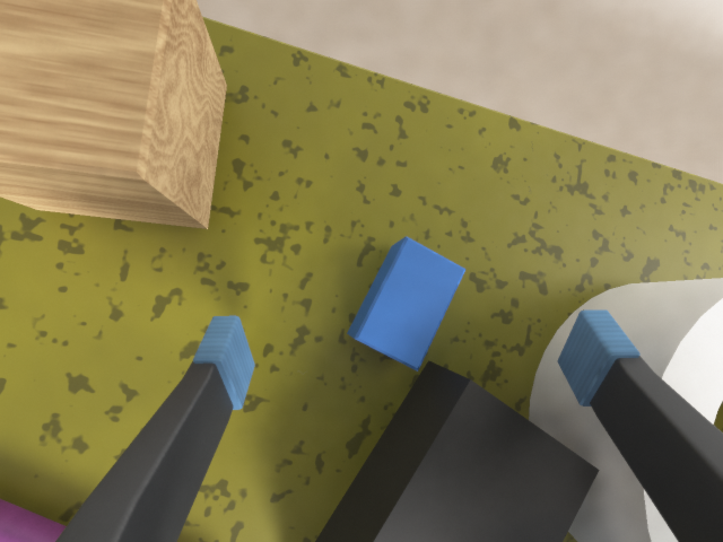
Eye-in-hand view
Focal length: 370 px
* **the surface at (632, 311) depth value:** 0.121 m
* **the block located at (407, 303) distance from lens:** 0.114 m
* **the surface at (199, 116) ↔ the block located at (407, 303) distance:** 0.083 m
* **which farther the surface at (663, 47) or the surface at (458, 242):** The surface at (663, 47)
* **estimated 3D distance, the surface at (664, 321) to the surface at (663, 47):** 0.605 m
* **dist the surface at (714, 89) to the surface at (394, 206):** 0.708 m
